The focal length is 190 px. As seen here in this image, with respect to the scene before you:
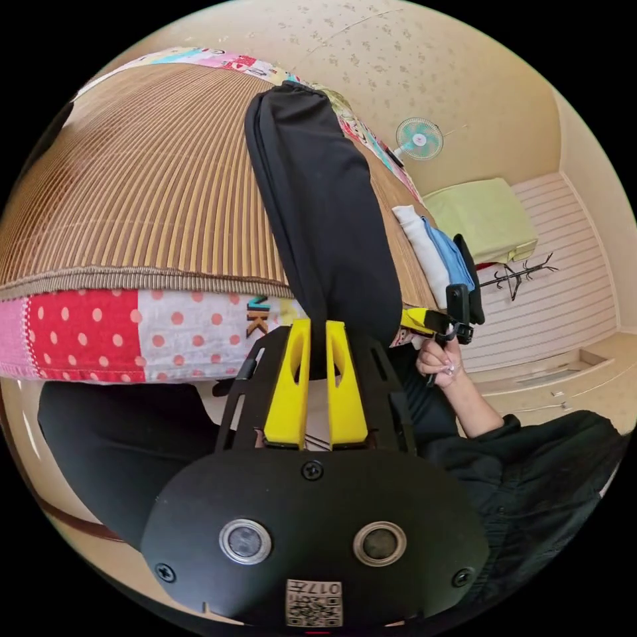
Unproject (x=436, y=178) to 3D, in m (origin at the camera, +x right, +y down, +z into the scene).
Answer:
(1.402, -1.803, 1.594)

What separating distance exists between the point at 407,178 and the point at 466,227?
120.9cm

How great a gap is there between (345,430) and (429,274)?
2.014ft

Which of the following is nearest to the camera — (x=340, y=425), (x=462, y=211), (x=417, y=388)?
(x=340, y=425)

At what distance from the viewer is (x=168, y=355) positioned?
0.400ft

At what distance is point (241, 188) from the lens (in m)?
0.168

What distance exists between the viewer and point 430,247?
51.0 cm

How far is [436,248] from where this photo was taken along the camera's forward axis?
0.523 meters

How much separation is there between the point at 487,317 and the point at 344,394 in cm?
302.0

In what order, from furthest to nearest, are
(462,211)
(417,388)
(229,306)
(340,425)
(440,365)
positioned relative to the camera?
(462,211), (417,388), (440,365), (229,306), (340,425)

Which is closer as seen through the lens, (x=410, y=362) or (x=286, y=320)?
(x=286, y=320)

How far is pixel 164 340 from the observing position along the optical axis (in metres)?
0.116

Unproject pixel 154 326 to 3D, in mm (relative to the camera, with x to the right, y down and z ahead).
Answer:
(-126, 0, 108)

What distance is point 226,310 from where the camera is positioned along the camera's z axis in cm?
14.6

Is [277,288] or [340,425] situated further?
[277,288]

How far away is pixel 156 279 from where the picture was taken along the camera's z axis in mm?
104

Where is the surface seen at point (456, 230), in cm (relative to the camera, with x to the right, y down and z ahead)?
(164.7, -116.1, 174.9)

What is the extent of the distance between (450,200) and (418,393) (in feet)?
8.516

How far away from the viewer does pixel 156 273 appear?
0.104m

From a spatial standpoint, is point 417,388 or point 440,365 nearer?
point 440,365

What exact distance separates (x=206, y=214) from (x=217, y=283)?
0.073 metres

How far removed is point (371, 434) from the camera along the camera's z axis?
0.064 meters

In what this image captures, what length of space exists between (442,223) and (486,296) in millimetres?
1167
